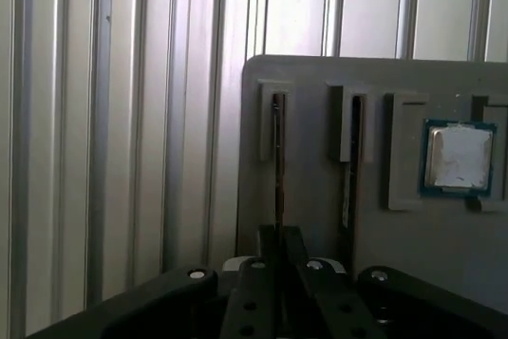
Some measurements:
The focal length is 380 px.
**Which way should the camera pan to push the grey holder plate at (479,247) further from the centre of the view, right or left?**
left

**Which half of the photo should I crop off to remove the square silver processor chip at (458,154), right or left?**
right

